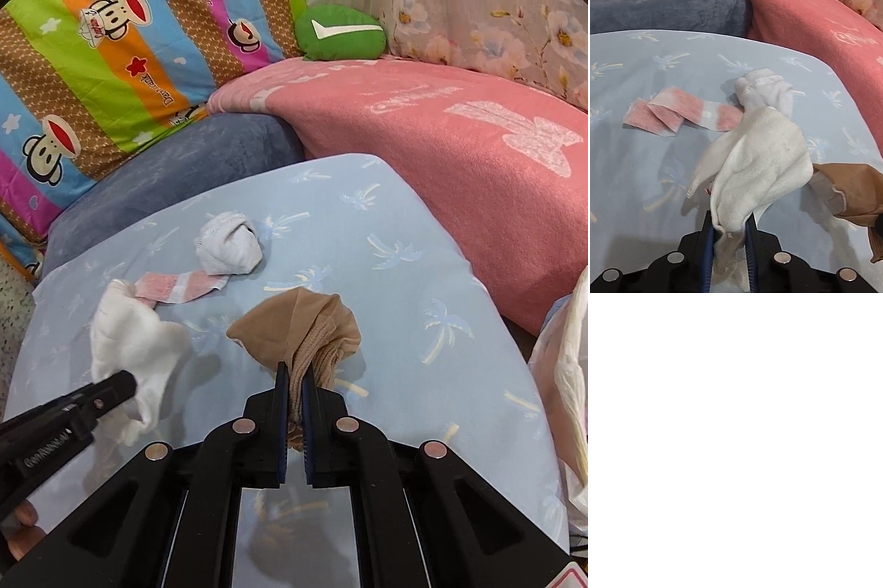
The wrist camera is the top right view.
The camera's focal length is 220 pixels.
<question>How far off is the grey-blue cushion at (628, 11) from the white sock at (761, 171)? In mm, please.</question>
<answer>489 mm.</answer>
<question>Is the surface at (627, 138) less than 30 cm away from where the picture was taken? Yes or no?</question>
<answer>Yes.</answer>
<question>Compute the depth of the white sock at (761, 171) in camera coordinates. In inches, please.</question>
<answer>4.0 in.</answer>
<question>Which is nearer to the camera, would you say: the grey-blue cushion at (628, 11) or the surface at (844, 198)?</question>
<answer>The surface at (844, 198).</answer>
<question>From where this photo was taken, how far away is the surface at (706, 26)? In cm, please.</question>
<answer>54.2 cm.</answer>
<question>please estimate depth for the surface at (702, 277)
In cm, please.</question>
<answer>6.7 cm.</answer>
